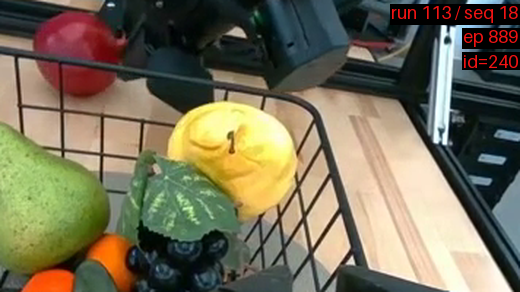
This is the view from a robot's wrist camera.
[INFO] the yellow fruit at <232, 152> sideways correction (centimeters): left by 3.3
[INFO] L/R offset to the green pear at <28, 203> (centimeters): left by 14.0
